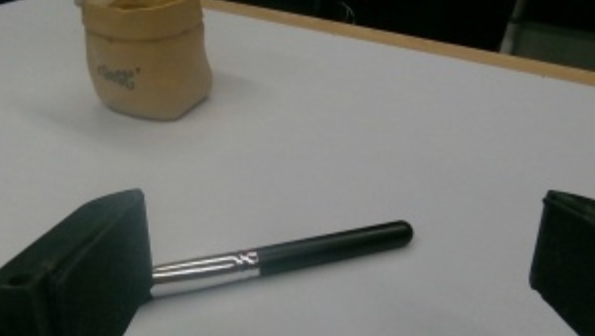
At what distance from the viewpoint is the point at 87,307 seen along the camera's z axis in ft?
0.221

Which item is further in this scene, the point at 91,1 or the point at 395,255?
the point at 91,1

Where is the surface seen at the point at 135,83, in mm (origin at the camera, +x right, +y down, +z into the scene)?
(-106, -55, 288)

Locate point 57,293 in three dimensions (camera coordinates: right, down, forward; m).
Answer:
(-0.034, 0.018, 0.060)

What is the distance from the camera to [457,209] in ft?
0.749

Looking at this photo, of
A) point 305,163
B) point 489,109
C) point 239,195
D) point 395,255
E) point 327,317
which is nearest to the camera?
point 327,317

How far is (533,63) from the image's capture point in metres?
0.446

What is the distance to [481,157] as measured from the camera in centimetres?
26.8

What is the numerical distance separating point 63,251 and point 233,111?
26.1 centimetres

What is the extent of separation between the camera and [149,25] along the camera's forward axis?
0.268 m

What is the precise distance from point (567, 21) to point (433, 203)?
5.023 ft

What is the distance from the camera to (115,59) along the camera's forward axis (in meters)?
0.283

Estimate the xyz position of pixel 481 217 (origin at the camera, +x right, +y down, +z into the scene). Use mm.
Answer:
(95, 26, 223)

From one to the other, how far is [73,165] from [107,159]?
20 millimetres

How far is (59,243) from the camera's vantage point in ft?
0.227

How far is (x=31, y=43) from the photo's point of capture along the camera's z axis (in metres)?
0.436

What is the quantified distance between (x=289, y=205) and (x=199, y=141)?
0.089m

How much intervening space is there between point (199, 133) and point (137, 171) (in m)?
0.052

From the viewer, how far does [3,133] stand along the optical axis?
295 mm

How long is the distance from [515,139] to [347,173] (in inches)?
4.73

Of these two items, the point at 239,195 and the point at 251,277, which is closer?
the point at 251,277

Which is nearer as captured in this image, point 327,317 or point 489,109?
point 327,317

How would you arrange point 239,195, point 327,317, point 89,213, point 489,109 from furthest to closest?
point 489,109, point 239,195, point 327,317, point 89,213
